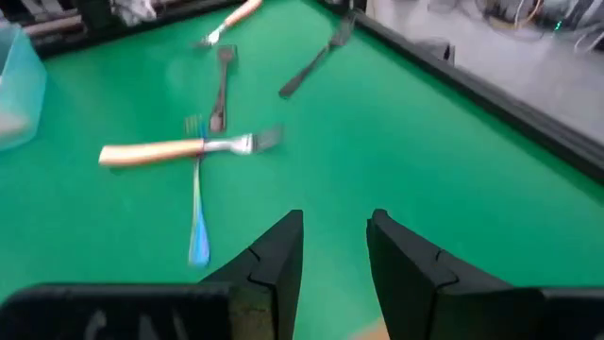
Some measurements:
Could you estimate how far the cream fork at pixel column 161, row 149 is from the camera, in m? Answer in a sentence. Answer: In this image, the depth of the cream fork at pixel column 161, row 149 is roughly 0.338 m.
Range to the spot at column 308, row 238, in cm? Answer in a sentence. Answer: Relative to the camera, the spot at column 308, row 238 sits at a depth of 27.5 cm.
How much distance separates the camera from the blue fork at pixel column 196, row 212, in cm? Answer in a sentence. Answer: Relative to the camera, the blue fork at pixel column 196, row 212 sits at a depth of 29.5 cm.
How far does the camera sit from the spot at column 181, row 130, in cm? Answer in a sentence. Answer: The spot at column 181, row 130 lies at roughly 37.0 cm from the camera.
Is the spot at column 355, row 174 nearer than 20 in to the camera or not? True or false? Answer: True.
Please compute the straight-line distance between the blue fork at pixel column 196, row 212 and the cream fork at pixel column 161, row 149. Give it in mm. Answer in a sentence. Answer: A string stretched from the blue fork at pixel column 196, row 212 to the cream fork at pixel column 161, row 149 would measure 95 mm.
